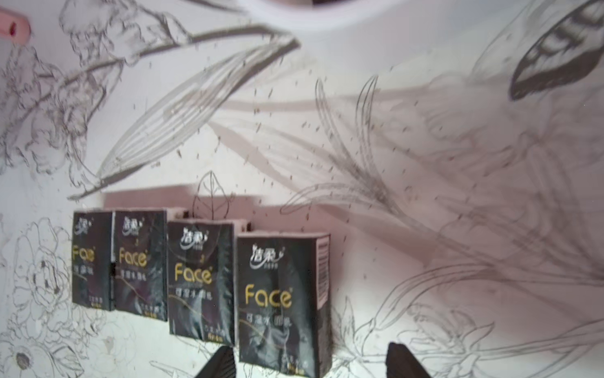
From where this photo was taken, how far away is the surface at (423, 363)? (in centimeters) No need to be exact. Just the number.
12
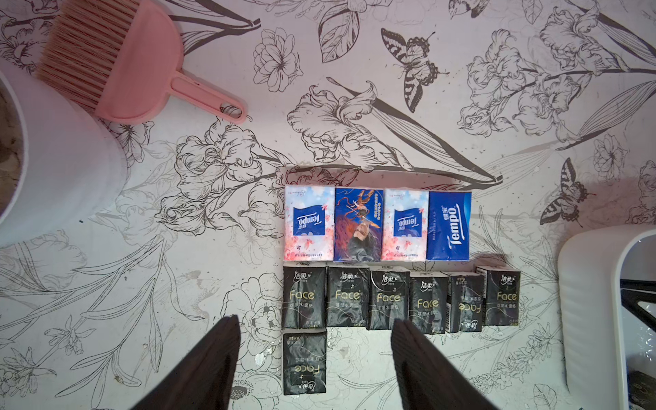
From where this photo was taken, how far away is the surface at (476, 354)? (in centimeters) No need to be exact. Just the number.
29
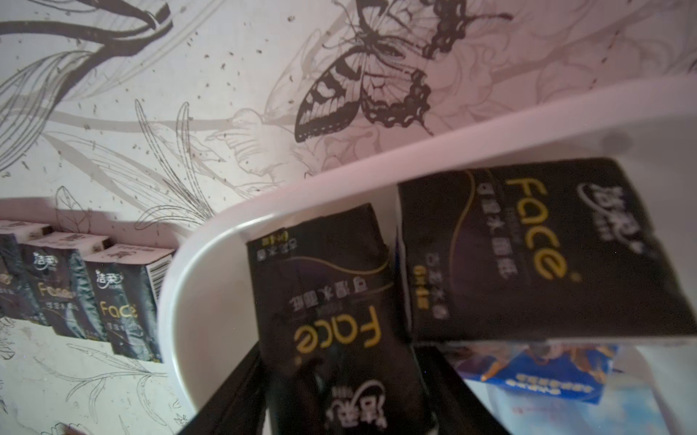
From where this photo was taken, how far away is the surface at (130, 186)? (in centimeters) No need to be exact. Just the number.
15
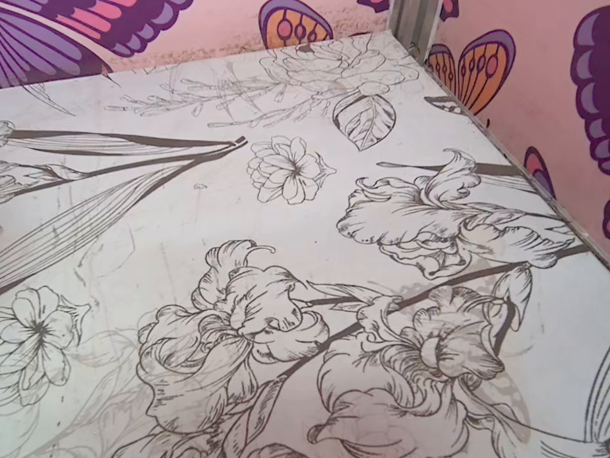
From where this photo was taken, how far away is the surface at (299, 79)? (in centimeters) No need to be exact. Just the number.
37
